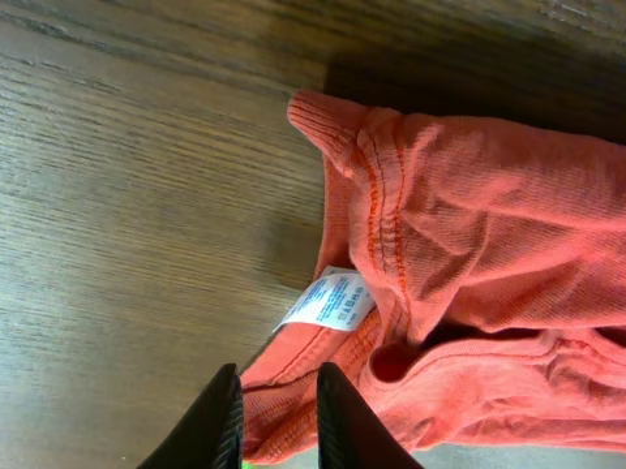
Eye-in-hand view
Question: Please determine how far apart the surface at (x=526, y=336) and the label at (x=327, y=300) are. Use mm. A rough figure will do. Format: JSON
Answer: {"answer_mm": 64}

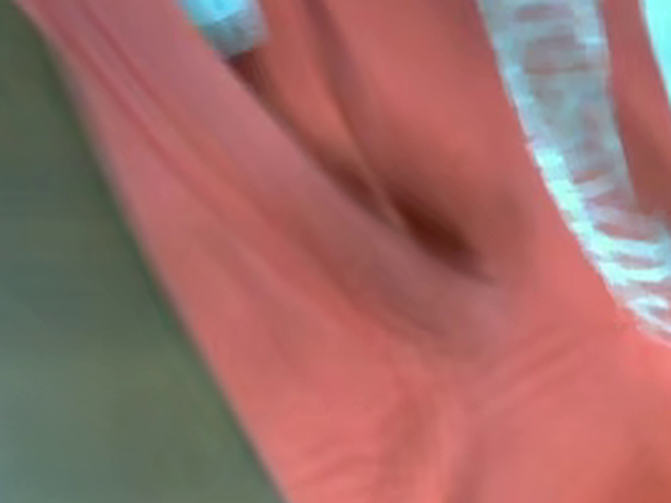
Question: Please determine how far apart the shirt at (x=657, y=351) and the surface at (x=259, y=351) are. Use mm. A rough figure will do. Format: JSON
Answer: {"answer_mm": 115}

